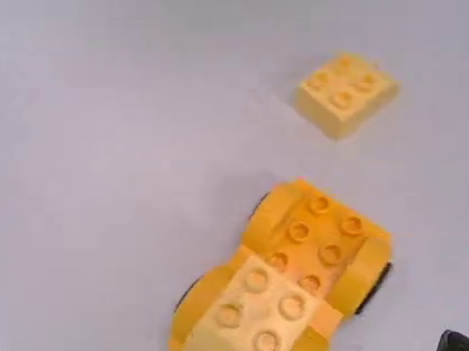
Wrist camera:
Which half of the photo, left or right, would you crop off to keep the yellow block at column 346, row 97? left
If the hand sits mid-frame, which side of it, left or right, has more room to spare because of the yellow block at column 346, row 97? left
